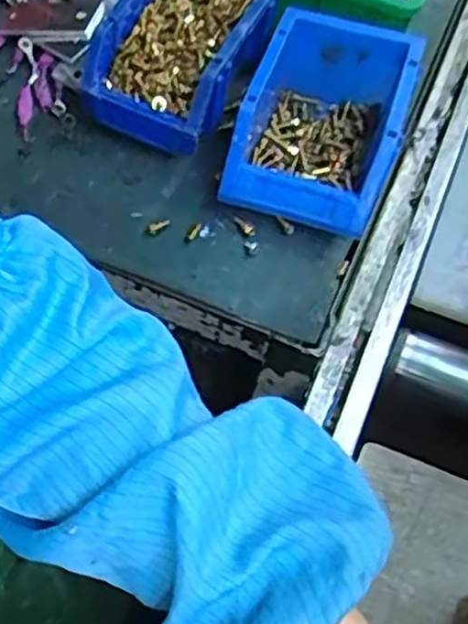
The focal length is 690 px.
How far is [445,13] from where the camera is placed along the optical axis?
713mm

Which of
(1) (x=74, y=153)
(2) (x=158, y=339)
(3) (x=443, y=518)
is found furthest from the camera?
(1) (x=74, y=153)

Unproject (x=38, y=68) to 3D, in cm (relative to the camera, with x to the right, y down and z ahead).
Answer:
(-16.8, -20.7, 59.2)

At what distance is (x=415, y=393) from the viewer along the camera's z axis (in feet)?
1.77

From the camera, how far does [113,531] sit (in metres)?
0.25

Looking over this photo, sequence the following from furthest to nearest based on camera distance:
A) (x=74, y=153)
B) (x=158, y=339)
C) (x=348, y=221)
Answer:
(x=74, y=153) > (x=348, y=221) > (x=158, y=339)

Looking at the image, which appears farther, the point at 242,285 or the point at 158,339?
the point at 242,285

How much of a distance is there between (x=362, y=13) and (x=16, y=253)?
0.42 metres

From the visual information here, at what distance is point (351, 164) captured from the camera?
0.55m

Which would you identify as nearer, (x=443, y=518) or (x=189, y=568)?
(x=189, y=568)

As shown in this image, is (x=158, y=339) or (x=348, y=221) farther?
(x=348, y=221)

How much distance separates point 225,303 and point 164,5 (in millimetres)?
259

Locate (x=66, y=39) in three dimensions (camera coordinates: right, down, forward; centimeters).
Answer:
(-14.2, -22.8, 58.8)

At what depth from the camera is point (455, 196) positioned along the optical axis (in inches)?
23.83

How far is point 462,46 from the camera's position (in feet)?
2.34

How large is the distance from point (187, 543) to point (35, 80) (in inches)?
18.51

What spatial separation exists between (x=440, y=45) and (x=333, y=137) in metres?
0.20

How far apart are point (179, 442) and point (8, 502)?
92 millimetres

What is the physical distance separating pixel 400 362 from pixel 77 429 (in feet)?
1.10

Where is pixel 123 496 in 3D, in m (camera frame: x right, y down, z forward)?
(-0.041, 0.068, 0.247)

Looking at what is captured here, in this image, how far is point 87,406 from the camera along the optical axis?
26.1 cm

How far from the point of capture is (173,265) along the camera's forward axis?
0.52m

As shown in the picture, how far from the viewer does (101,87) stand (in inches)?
21.13
